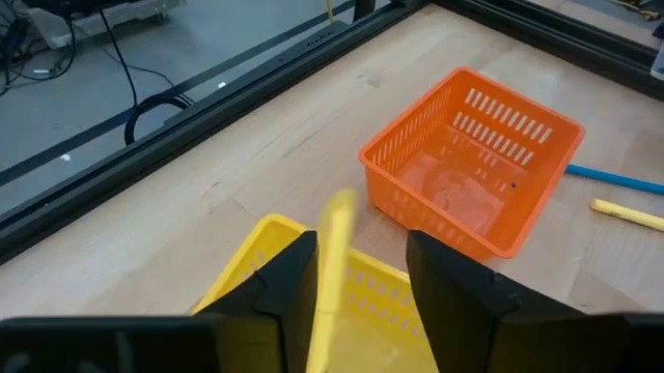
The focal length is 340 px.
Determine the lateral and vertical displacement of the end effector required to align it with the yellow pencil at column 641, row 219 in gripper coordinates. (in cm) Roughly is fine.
24 right, then 6 down
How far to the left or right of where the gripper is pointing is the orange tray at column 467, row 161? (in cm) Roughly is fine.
11 right
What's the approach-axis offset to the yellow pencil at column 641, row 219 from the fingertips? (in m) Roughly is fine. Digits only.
0.15
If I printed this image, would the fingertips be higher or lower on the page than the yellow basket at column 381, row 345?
Higher.
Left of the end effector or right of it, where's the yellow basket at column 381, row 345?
right
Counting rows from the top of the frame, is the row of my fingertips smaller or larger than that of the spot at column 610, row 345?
Smaller.
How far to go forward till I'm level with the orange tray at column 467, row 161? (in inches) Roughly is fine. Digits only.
8
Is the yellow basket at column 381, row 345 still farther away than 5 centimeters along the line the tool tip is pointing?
Yes.
